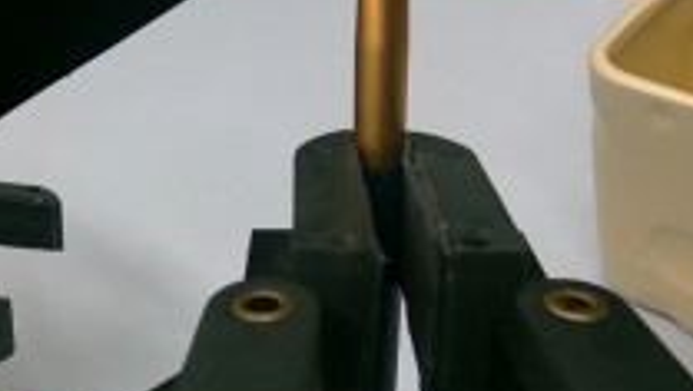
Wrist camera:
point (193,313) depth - 13.2 in.
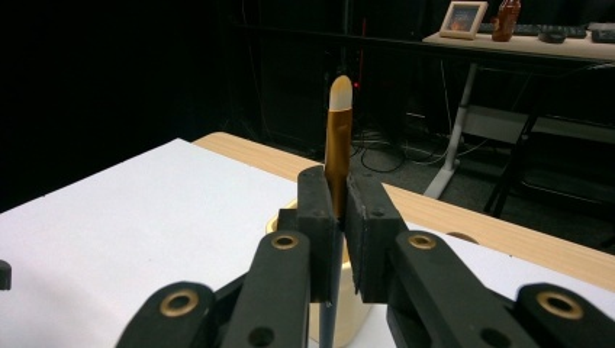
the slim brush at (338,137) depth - 3.8 in.
